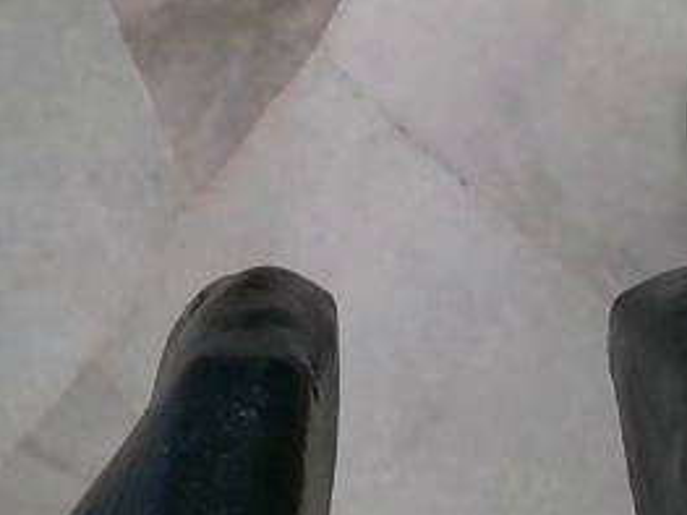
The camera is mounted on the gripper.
What's the distance to the surface at [393, 84] from the camera position?
0.629 meters
Estimate the camera's range to the surface at [651, 3].
0.600 meters
Depth reading at the surface at [111, 147]?
0.677 meters
what depth is the surface at [570, 443] at
0.637 meters
How far off is the surface at [228, 19] from the surface at [393, 84]?
0.111 meters
